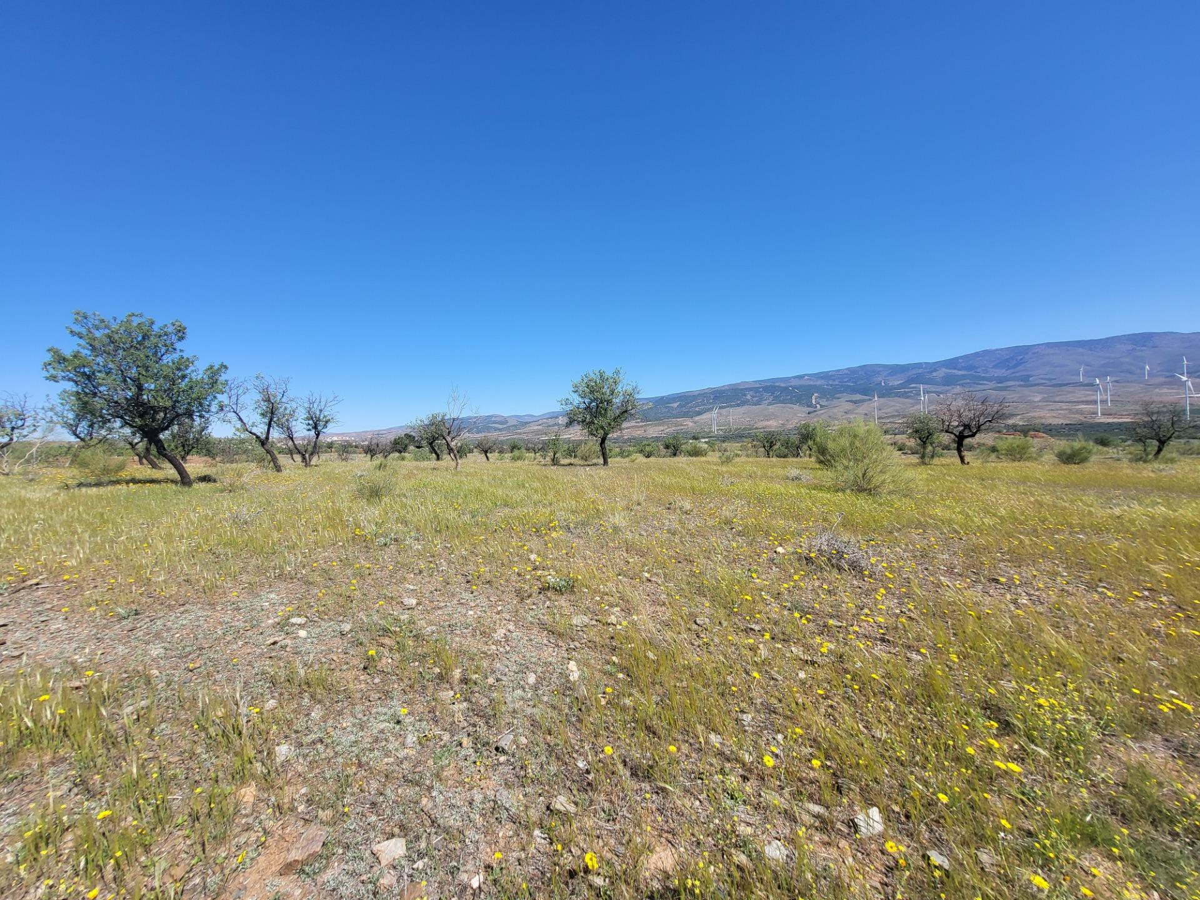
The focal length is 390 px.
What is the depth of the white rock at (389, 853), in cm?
231.4
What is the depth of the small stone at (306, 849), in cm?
229.7
